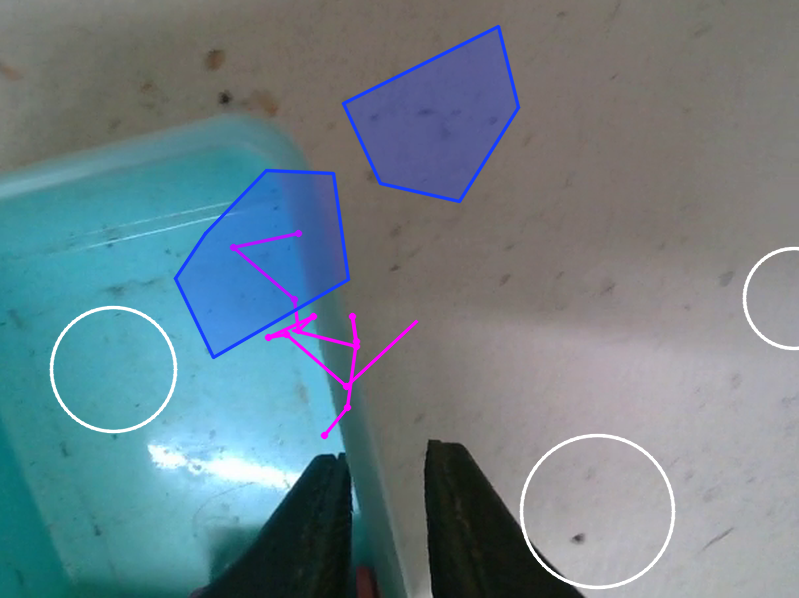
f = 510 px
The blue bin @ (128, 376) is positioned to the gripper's left.
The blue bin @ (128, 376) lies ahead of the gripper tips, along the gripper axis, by 35 millimetres.
